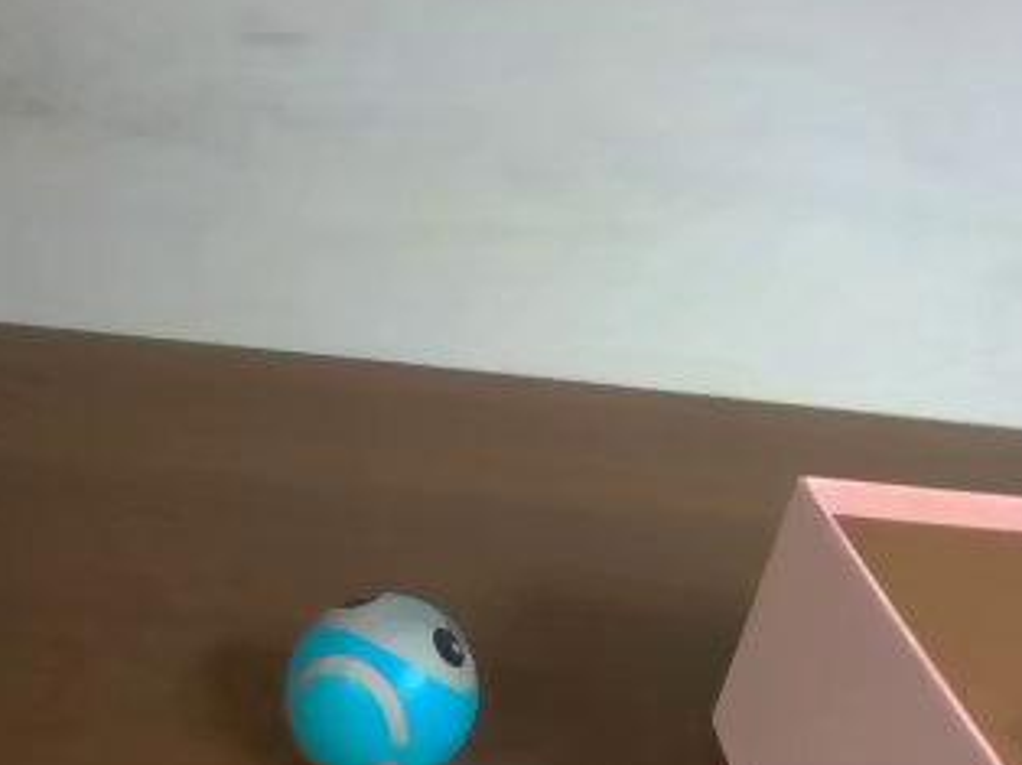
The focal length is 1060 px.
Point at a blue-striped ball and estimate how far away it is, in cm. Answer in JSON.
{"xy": [379, 691], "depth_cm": 29.8}
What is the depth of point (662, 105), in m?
0.56
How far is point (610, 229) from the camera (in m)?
0.60
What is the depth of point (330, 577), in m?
0.42
